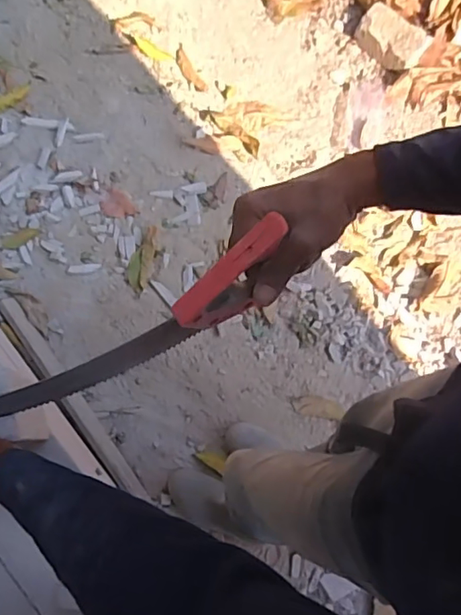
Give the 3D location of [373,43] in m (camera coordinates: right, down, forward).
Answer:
(0.377, -0.712, 1.608)

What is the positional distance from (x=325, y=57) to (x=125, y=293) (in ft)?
2.976

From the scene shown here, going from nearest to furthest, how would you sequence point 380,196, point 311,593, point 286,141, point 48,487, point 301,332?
point 48,487 < point 380,196 < point 311,593 < point 301,332 < point 286,141

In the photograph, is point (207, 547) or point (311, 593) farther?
point (311, 593)

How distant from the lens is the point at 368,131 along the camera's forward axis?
152.1cm

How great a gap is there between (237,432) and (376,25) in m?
1.183

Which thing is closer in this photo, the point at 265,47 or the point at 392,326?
the point at 392,326

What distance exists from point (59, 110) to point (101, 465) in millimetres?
940

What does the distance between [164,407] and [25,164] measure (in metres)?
0.729

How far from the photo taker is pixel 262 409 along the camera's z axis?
129.1 centimetres

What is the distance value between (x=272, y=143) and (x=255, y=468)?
3.403ft

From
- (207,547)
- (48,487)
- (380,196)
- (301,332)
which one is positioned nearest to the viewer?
(207,547)

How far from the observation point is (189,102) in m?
1.552

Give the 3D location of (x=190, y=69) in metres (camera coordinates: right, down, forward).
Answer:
(-0.127, -0.667, 1.576)

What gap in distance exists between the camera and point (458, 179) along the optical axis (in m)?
0.431

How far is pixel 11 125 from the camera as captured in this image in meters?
1.369

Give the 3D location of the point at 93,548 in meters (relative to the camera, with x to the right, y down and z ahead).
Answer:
(-0.091, 0.161, 0.320)

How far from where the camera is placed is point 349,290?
142.0 cm

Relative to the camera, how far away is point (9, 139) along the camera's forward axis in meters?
1.359

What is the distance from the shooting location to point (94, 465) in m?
1.143

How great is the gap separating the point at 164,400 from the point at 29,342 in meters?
0.357

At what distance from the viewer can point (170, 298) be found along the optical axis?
4.351 ft

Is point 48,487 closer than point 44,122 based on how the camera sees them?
Yes
